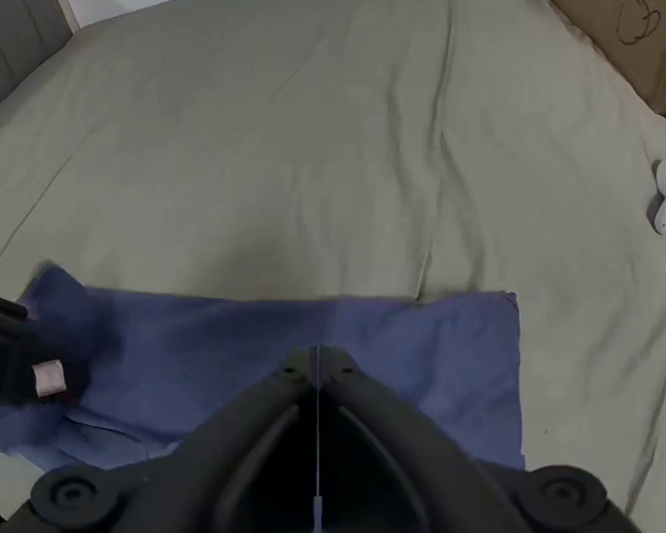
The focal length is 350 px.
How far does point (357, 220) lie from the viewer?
312 millimetres

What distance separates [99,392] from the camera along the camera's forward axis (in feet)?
0.760

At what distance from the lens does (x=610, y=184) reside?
0.313 m

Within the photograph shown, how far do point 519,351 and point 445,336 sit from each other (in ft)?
0.195

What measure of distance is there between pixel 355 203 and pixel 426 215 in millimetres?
67

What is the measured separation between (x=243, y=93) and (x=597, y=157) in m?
0.467

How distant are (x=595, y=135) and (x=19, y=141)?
92.9 cm

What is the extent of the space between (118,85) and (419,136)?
52.9 cm

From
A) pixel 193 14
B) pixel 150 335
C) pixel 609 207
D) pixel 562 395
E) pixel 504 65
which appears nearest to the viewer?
pixel 562 395

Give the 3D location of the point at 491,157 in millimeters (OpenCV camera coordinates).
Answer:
(170, -110, 340)

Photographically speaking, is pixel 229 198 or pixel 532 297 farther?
pixel 229 198

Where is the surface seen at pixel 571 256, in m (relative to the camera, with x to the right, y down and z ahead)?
(0.216, -0.001, 0.276)

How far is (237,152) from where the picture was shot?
0.369 meters

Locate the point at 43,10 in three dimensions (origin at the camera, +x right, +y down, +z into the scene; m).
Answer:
(-0.902, -0.736, 0.632)

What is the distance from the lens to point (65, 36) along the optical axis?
0.760 m

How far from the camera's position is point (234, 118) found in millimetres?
404

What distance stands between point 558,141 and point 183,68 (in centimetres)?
57.7

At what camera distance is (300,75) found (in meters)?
0.444

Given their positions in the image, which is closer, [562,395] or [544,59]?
[562,395]

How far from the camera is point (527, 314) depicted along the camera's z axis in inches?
10.04

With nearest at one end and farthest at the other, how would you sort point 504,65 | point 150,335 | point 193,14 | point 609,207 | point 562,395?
point 562,395 < point 150,335 < point 609,207 < point 504,65 < point 193,14

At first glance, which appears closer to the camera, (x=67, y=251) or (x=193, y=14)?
(x=67, y=251)

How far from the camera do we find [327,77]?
437 millimetres
